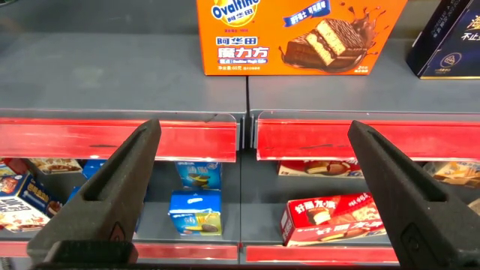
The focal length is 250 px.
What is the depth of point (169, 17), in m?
0.345
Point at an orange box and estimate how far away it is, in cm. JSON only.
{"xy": [301, 34], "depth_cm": 23.2}
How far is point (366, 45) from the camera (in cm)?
24.1
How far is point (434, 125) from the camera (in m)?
0.233
